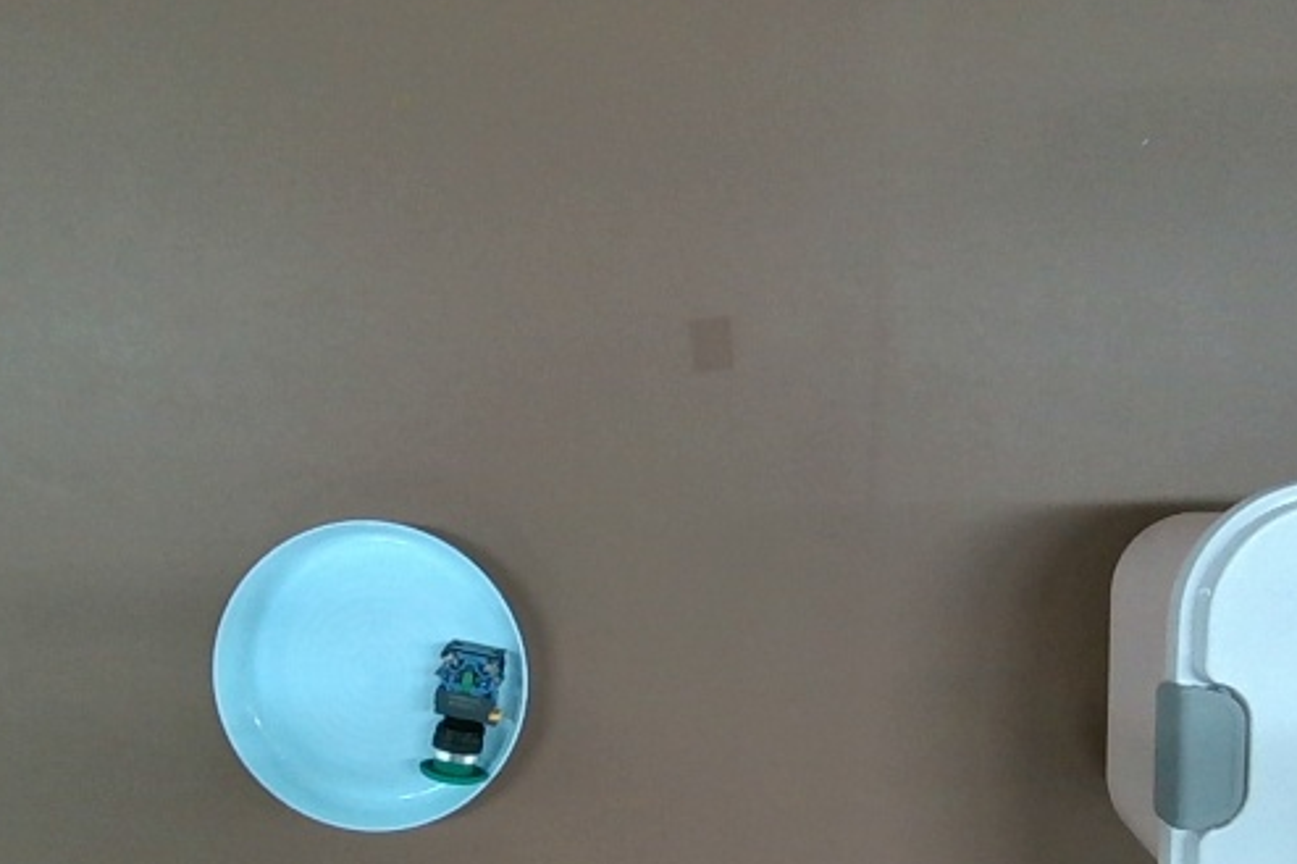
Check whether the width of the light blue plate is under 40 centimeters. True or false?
true
